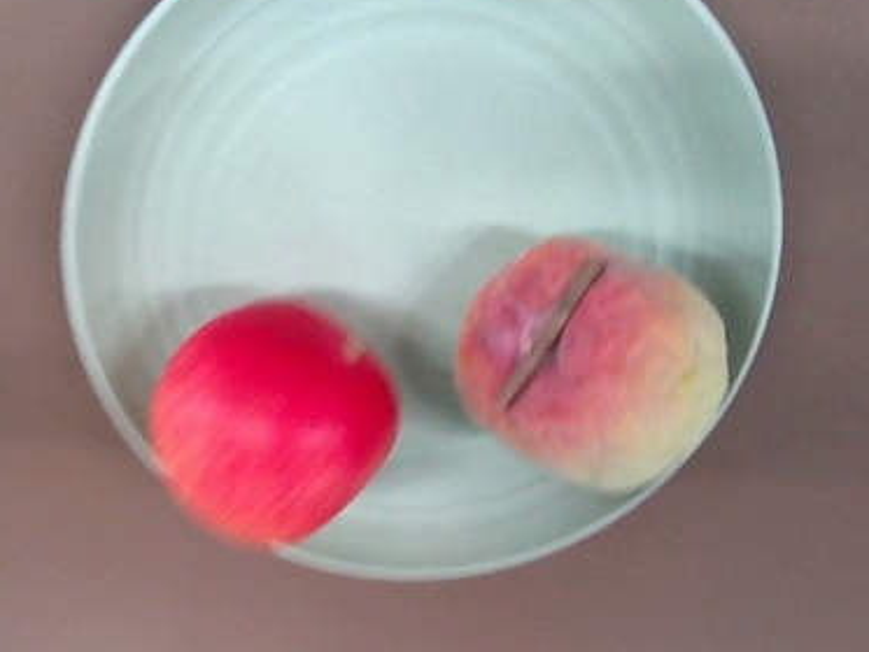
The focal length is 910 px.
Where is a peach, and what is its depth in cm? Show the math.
Position in the image: (625, 390)
Opposite edges: (472, 301), (712, 421)
Apparent size = √((712 - 472)² + (421 - 301)²) = 268 px
Physical size ≈ 7.9 cm
Depth = focal length × physical size / apparent size = 910 × 7.9 / 268 = 26.8 cm
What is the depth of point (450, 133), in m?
0.29
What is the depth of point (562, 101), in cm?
27.9
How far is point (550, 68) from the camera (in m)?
0.28
